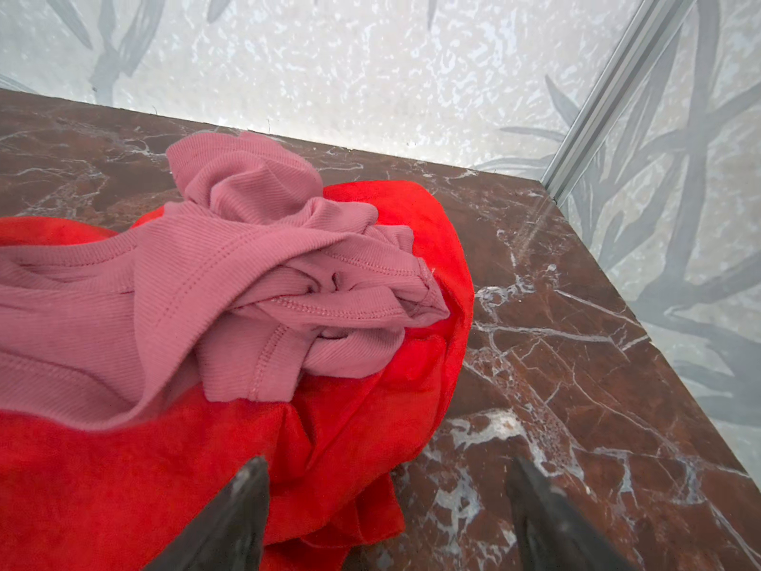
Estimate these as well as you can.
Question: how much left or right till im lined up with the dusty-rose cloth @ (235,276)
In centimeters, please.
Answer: left by 5.8

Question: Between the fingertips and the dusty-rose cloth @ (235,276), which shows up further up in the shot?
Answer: The dusty-rose cloth @ (235,276)

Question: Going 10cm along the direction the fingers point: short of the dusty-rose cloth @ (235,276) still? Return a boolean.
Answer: False

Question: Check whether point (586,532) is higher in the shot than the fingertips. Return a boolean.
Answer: False

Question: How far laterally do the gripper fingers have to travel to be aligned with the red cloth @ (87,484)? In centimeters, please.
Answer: left by 9.4

